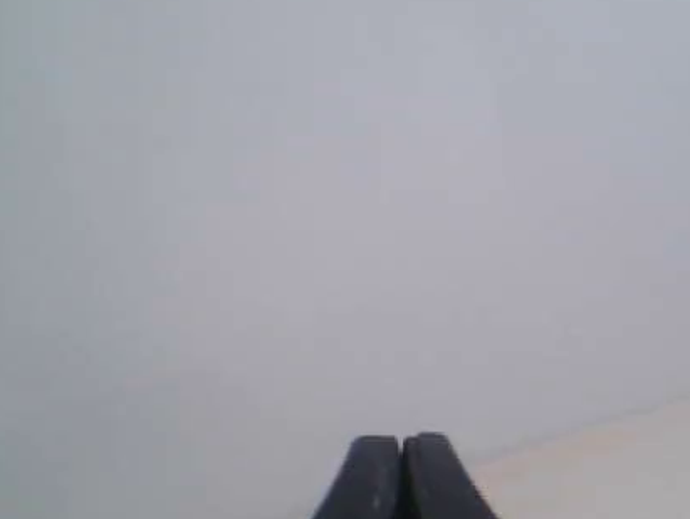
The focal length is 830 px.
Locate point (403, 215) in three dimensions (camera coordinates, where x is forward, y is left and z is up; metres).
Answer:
(0.582, -0.042, 0.031)

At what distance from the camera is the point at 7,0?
53.3cm

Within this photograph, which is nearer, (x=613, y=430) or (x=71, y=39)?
(x=71, y=39)

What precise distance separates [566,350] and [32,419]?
405 mm

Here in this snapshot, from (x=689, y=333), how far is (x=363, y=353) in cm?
24.5

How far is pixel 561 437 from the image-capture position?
64.8 centimetres

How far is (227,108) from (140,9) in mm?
80

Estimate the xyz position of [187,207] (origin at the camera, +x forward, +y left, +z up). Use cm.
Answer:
(58.3, 10.9, 3.6)

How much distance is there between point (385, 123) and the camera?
56.0cm

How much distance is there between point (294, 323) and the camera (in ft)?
2.010

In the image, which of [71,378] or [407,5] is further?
[71,378]

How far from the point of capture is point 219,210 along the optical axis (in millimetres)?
584

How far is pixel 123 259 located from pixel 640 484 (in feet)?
1.294

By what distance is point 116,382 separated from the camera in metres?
0.630

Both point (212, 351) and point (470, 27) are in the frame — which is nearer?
point (470, 27)

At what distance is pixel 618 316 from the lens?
0.606m

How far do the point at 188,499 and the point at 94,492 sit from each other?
7.2 centimetres

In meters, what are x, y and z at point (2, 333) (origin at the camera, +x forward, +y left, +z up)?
(0.616, 0.246, -0.053)

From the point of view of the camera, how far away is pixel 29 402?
63.5cm

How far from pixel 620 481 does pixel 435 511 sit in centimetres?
53.6

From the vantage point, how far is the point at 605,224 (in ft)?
1.911
